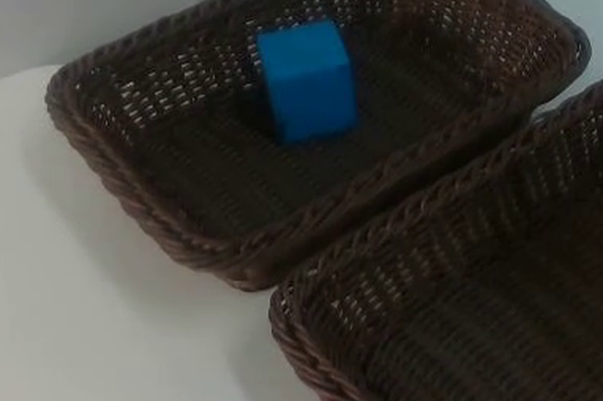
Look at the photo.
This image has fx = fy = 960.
Is the blue cube at [305, 60]'s width under 0.93 inches? (yes/no)

No

Please tell me the depth of the basket at [546, 341] as seen from the camera. Tell me briefly.

The camera is 20.4 inches from the basket at [546, 341].

Not the pixel distance, the real one: how far is the basket at [546, 341] from the blue cube at [305, 60]? Tell me briefly.

They're about 8.5 inches apart.

